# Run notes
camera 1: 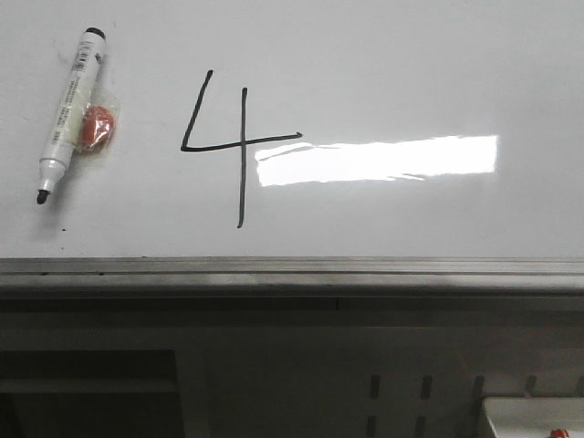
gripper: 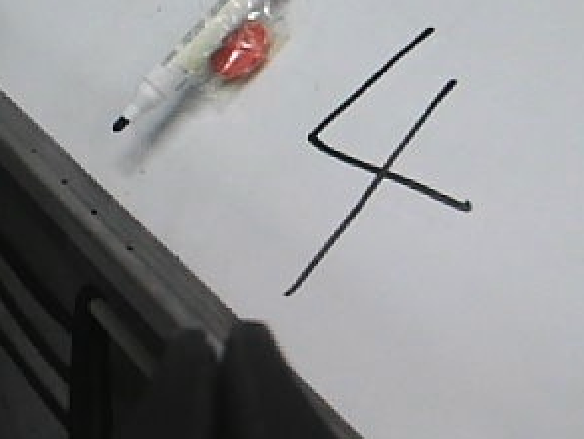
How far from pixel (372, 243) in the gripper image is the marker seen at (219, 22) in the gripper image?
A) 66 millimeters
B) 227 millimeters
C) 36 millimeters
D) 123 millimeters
D)

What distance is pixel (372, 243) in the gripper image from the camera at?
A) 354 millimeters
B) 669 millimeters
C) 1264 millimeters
A)

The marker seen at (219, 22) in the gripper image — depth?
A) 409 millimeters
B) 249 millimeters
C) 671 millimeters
A)

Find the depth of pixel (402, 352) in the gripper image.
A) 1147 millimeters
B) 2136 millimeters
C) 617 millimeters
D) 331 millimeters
D)

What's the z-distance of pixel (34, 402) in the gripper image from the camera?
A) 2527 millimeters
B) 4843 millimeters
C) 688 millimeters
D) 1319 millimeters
C)

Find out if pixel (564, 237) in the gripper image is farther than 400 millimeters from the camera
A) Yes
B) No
B)

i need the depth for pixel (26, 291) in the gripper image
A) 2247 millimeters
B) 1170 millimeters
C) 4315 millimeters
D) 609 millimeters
D)

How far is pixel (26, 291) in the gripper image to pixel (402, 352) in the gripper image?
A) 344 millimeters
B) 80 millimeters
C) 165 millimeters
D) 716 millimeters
A)

